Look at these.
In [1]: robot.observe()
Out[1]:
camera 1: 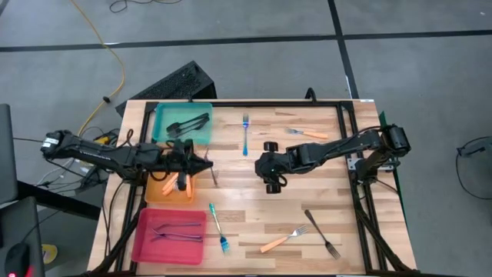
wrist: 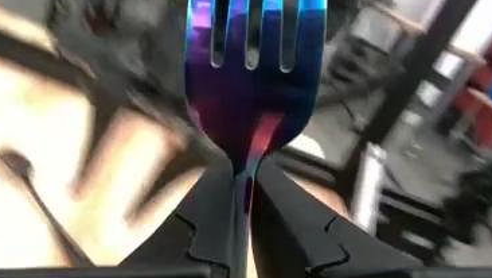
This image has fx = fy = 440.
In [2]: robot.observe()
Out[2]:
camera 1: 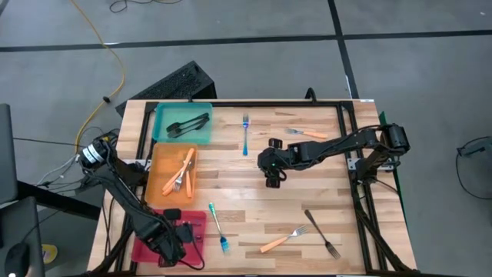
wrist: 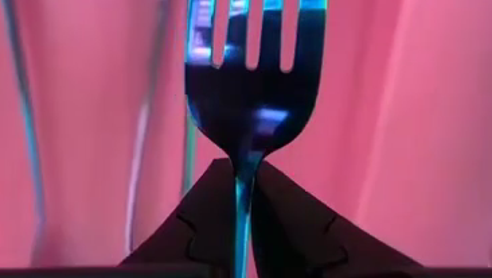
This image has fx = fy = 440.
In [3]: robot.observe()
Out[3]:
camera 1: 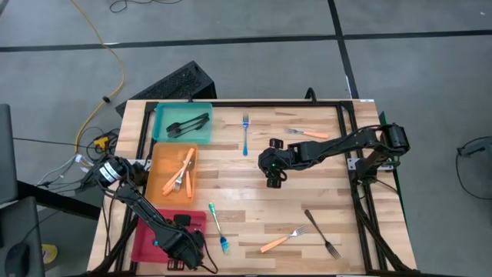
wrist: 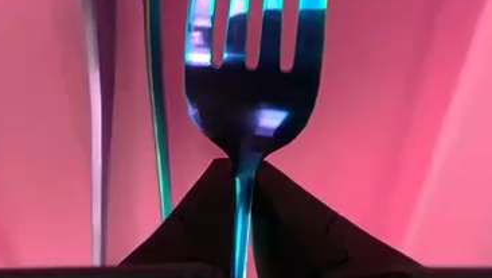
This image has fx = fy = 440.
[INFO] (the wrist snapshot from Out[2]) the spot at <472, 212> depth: 20.1 cm
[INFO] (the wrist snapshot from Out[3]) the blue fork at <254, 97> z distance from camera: 9.2 cm
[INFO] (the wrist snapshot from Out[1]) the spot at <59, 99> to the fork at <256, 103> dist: 59.9 cm
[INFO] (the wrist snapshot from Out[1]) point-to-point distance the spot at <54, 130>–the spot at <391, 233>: 59.6 cm
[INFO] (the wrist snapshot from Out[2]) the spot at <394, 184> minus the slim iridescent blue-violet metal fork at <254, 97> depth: 9.5 cm
